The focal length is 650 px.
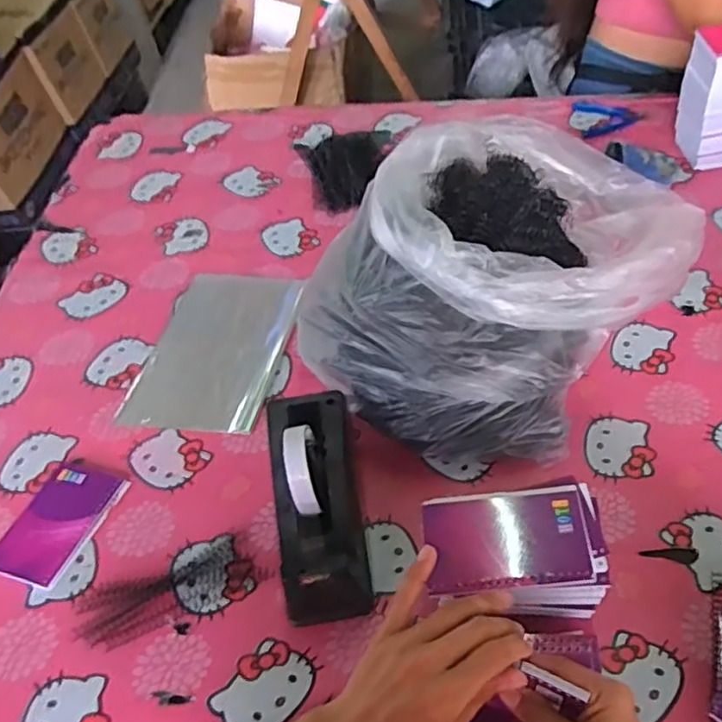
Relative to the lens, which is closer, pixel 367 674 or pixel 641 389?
pixel 367 674

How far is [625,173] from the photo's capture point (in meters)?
0.746

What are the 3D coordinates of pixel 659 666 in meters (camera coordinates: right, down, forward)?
(0.263, 0.269, 0.508)

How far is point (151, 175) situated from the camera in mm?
1178

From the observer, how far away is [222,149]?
1.207 meters

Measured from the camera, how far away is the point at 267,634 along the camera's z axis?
59.1 cm

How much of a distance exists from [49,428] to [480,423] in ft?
1.655

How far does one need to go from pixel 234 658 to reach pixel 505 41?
92.51 inches

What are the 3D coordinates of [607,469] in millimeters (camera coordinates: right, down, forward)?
(263, 116, 651)

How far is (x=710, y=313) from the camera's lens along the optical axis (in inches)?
30.75

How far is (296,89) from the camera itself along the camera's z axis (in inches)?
95.28

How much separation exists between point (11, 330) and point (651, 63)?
1.057m

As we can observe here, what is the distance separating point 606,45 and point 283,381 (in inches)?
33.98

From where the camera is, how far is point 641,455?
0.658 m

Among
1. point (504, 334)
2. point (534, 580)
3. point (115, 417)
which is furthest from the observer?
point (115, 417)

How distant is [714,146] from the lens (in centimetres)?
97.2

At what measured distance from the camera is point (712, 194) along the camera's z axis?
939 millimetres

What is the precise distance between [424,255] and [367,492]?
25.1cm

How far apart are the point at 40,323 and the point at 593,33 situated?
40.35 inches

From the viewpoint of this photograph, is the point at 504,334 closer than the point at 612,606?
No

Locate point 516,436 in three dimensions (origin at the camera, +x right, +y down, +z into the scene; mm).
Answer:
(161, 79, 647)

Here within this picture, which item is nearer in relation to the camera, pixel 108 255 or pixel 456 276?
pixel 456 276

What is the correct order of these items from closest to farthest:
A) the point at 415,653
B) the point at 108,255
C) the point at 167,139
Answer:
the point at 415,653 < the point at 108,255 < the point at 167,139
